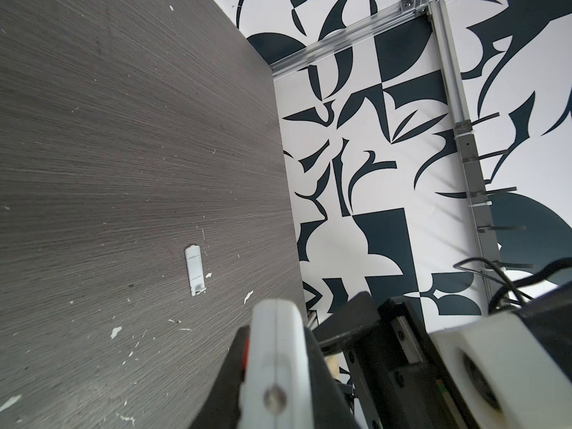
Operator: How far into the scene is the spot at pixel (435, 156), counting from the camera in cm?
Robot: ~62.4 cm
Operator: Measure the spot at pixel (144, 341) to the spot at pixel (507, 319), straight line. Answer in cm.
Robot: ~29.1 cm
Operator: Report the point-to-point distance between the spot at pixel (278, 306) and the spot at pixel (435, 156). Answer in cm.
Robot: ~68.9 cm
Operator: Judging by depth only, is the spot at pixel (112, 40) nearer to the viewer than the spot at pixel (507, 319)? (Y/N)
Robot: N
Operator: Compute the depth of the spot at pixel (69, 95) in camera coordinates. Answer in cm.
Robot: ~21.0 cm
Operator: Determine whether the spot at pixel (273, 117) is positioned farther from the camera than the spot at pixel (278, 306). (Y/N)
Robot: Y
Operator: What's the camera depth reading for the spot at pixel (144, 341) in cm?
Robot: ~24.9 cm
